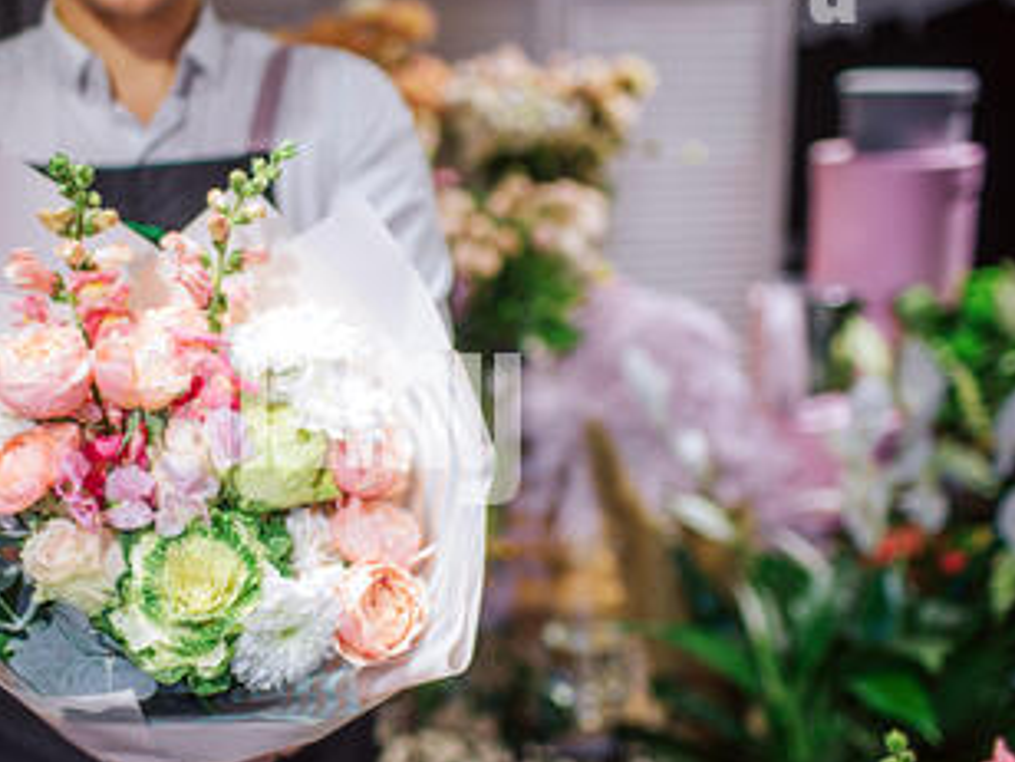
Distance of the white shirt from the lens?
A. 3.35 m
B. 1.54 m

B.

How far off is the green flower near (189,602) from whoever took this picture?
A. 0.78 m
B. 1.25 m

B.

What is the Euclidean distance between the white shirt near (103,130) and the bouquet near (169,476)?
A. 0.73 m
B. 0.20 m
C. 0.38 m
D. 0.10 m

C.

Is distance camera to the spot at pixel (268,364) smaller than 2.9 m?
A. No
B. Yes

B.

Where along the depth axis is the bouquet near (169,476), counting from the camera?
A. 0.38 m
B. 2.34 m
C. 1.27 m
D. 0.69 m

C.

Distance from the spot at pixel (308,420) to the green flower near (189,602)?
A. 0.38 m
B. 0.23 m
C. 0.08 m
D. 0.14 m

D.

